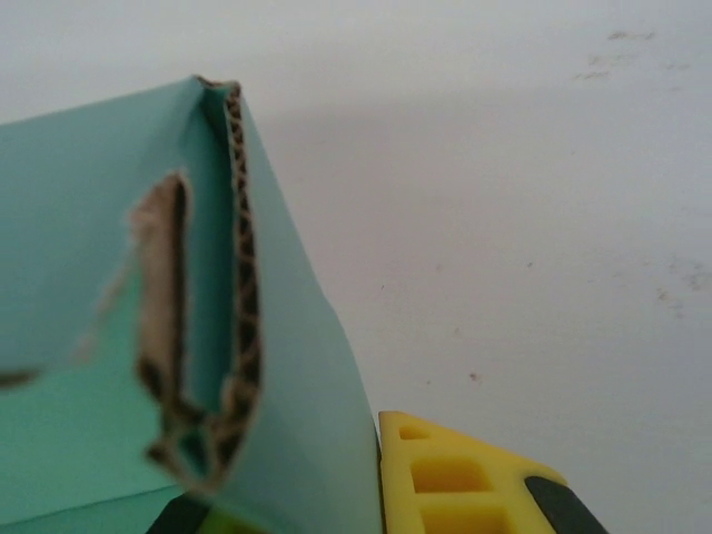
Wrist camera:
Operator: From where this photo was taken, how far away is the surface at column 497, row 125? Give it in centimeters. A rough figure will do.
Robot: 22 centimeters
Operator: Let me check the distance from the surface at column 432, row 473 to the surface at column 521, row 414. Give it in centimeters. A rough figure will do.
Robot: 11 centimeters
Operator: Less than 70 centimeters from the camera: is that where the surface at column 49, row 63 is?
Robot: Yes
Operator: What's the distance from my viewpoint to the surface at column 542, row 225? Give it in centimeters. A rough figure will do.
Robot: 20 centimeters
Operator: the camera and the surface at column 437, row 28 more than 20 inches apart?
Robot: No
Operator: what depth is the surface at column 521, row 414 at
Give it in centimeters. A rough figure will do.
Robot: 17 centimeters
